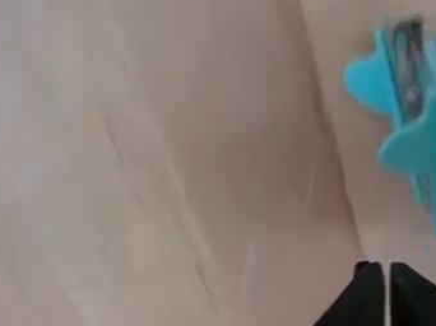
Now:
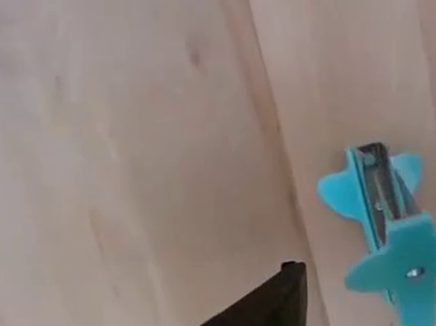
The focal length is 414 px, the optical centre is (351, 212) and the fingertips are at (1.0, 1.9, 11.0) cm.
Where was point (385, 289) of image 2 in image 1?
[415, 180]
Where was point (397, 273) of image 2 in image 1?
[433, 152]
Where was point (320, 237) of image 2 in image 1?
[348, 137]
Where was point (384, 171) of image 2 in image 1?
[418, 47]
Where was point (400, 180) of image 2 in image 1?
out of view
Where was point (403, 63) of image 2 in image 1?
out of view
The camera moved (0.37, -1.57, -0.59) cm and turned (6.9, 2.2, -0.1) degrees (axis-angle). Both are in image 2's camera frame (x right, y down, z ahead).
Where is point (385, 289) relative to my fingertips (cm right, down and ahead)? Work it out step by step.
Same point in image 1: (415, 180)
Lens distortion: small
Without the rotation = (415, 180) rotated by (-6.9, -2.2, 0.1) degrees = (399, 230)
Shift in y = 230 - 289 = -59 px
Pixels from centre = 230 - 212 = 18 px
Depth = (focal length * move down - pixels from centre * move ahead) / shift = (414 * (-1.57) - 18 * (-0.59)) / (-59) = (-649.98 - (-10.62)) / (-59) = -639.36 / (-59) = 10.8 cm
Right of the camera = (x - centre x) * depth / focal length = (385 - 351) * 10.8 / 414 = 0.9 cm
Down from the camera = (y - centre y) * depth / focal length = (289 - 212) * 10.8 / 414 = 2.0 cm
Offset = (right, down, depth) - fingertips = (0.9, 2.0, 10.8) - (1.0, 1.9, 11.0) = (-0.1, 0.1, -0.2) cm
Between the fingers? yes
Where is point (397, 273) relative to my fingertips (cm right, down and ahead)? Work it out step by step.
Same point in image 1: (433, 152)
Lens distortion: small
Without the rotation = (433, 152) rotated by (-6.9, -2.2, 0.1) degrees = (416, 203)
Shift in y = 203 - 273 = -70 px
Pixels from centre = 203 - 212 = -9 px
Depth = (focal length * move down - pixels from centre * move ahead) / shift = (414 * (-1.57) - (-9) * (-0.59)) / (-70) = (-649.98 - 5.31) / (-70) = -655.29 / (-70) = 9.4 cm
Right of the camera = (x - centre x) * depth / focal length = (397 - 351) * 9.4 / 414 = 1.0 cm
Down from the camera = (y - centre y) * depth / focal length = (273 - 212) * 9.4 / 414 = 1.4 cm
Offset = (right, down, depth) - fingertips = (1.0, 1.4, 9.4) - (1.0, 1.9, 11.0) = (0.0, -0.5, -1.6) cm
Between the fingers? maybe
